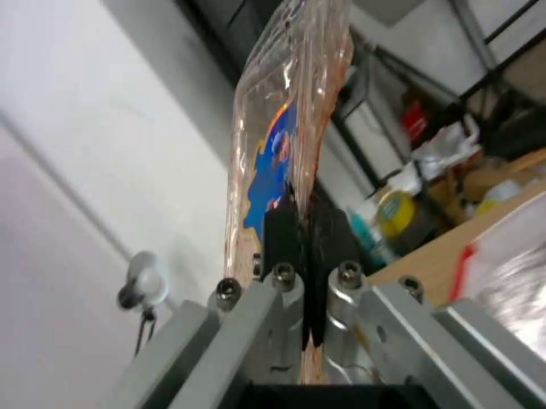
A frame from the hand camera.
The spot at pixel (511, 96) is at a depth of one hundred sixty-eight centimetres.
In terms of distance to the camera, between the spot at pixel (181, 149) and the spot at pixel (278, 65) the larger belongs to the spot at pixel (181, 149).
Ranking the spot at pixel (172, 167) and the spot at pixel (261, 166) by depth, the farther comes out as the spot at pixel (172, 167).
The spot at pixel (297, 193) has a depth from the camera of twelve centimetres.
From the lens, the spot at pixel (75, 127) is about eighty-one centimetres away.
The distance from the spot at pixel (511, 96) to the spot at pixel (75, 127) is two hundred twenty-four centimetres.
